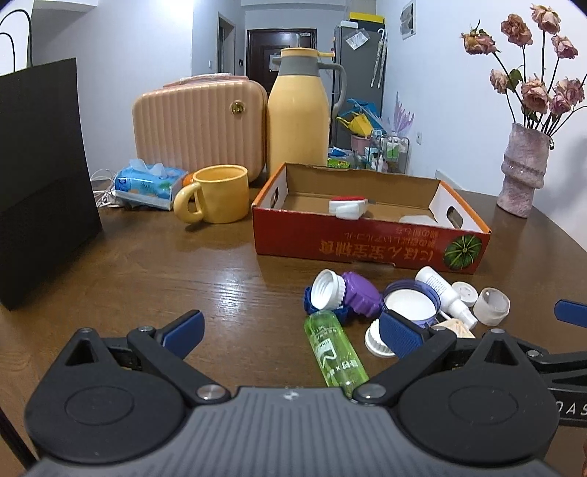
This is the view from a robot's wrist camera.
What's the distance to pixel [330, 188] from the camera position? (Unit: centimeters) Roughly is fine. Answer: 54 cm.
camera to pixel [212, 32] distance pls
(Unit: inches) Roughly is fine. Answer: 96 in.
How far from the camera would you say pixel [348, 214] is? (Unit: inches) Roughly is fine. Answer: 11 in.
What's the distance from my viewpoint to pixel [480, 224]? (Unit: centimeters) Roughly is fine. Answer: 33 cm.
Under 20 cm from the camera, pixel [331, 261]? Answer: No.
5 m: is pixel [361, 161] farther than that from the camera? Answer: No.
